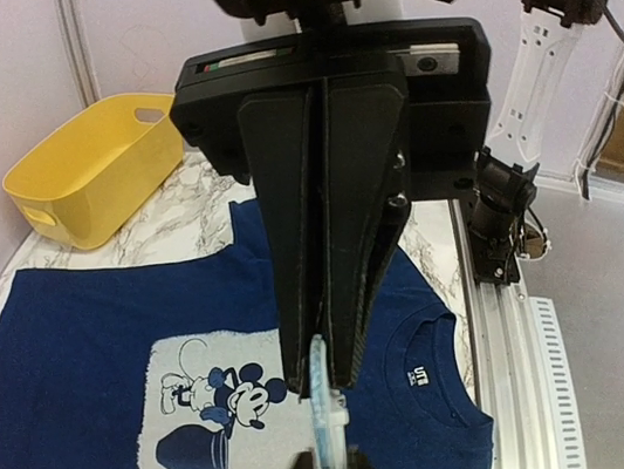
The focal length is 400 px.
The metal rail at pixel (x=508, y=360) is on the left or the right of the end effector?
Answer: right
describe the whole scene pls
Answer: A navy T-shirt with a cartoon mouse print is spread out on a white marble-patterned surface, with a yellow plastic bin behind it. Black gripper fingers reach down over the shirt from the top of the frame. On the right there's a white and black mechanical arm beside a light-coloured rail.
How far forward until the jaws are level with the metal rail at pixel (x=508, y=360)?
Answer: about 27.7 cm
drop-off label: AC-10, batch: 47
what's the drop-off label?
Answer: AC-10
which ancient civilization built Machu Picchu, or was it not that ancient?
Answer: The Inca built Machu Picchu in the 15th century, so it's not really ancient.
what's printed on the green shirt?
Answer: The shirt is actually navy blue, and it has a Mickey Mouse print on a pale patch.
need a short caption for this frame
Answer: A black robot gripper hovers over a navy cartoon-print T-shirt on a marble-patterned table.
